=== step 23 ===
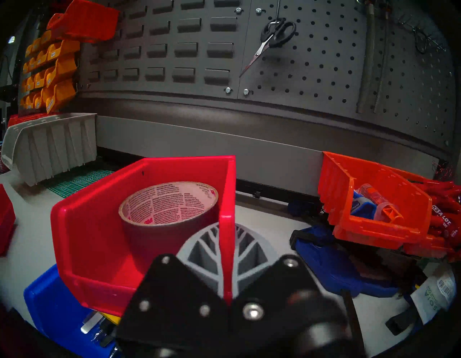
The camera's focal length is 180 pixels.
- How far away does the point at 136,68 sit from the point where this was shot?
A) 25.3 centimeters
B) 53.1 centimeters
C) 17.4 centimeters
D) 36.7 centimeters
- D
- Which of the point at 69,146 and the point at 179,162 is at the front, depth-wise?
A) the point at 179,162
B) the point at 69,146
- A
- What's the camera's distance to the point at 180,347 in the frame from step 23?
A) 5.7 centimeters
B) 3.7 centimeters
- B
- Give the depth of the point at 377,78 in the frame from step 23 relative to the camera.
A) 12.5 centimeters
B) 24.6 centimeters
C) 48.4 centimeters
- B
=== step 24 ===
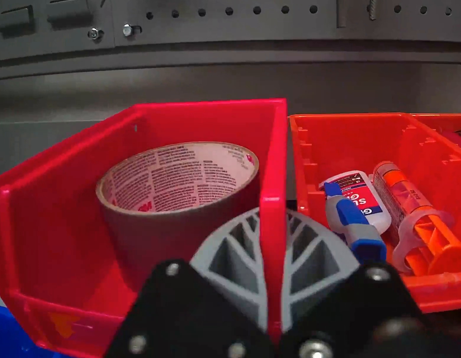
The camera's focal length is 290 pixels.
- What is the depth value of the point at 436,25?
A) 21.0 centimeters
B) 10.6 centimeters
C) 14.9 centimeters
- A
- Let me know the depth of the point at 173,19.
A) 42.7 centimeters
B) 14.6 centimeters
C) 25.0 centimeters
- C
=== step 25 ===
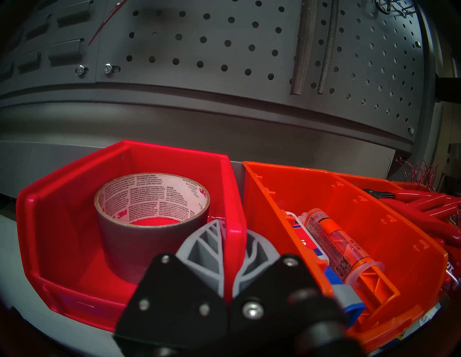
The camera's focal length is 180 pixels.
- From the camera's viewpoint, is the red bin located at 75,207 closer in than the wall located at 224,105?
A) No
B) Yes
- B
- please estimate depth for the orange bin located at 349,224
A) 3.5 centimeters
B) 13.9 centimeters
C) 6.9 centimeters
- B
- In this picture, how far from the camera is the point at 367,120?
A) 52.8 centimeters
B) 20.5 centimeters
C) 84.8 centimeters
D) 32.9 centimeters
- B
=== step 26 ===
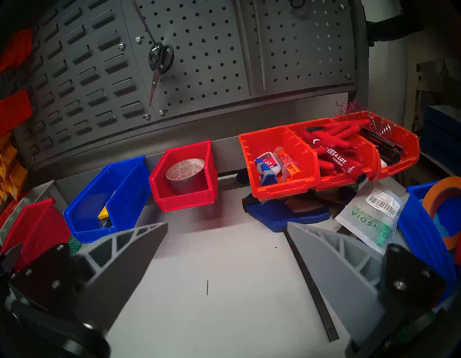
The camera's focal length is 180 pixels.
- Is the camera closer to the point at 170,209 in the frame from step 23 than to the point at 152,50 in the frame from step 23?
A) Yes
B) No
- A
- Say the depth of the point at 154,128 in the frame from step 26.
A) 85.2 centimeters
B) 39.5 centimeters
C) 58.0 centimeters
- B
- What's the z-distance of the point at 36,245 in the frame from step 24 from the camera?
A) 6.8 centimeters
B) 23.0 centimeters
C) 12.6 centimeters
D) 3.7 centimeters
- C
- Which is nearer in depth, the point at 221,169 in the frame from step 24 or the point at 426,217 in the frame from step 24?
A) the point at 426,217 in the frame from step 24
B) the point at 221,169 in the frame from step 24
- A
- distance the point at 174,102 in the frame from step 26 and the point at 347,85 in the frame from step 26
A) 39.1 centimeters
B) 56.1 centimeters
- A
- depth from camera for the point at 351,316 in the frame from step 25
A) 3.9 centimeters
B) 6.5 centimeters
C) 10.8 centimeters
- B
